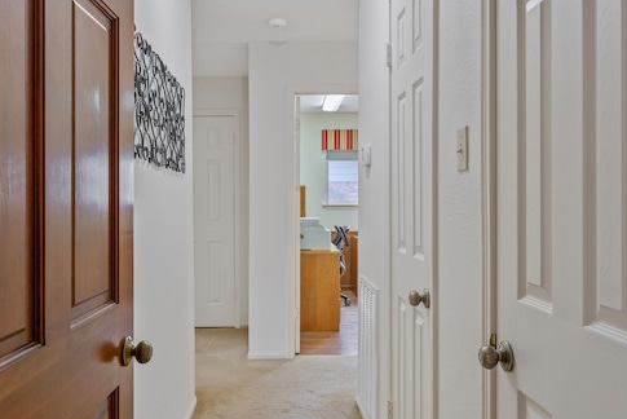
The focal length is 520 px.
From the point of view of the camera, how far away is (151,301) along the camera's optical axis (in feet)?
6.35

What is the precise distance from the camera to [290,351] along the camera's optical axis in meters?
4.00

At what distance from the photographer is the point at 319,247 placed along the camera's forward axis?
502cm

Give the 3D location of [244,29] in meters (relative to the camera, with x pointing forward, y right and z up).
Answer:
(3.64, -0.49, 1.27)

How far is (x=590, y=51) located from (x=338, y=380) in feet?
10.0

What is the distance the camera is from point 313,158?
7357 millimetres

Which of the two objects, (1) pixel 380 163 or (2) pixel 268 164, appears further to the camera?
(2) pixel 268 164

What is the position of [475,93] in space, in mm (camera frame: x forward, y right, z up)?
(1250, 387, 277)

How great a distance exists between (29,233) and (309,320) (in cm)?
422

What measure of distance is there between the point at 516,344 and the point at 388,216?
1.22m

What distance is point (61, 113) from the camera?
0.78 meters

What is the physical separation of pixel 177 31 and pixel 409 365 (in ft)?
6.24

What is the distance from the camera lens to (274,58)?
3978 mm

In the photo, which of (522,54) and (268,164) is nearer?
(522,54)

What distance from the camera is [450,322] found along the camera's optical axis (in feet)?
4.81

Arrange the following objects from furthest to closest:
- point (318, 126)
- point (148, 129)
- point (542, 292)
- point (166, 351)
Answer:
point (318, 126), point (166, 351), point (148, 129), point (542, 292)

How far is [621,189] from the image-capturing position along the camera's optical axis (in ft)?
2.35

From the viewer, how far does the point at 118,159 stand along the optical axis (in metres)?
1.04

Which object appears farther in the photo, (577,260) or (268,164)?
(268,164)

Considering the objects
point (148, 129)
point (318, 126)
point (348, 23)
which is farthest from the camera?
point (318, 126)

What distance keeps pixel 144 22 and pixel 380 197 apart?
1.24 meters

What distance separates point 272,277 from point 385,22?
2.32 m

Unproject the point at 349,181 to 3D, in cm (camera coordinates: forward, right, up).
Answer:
(739, 51, 40)
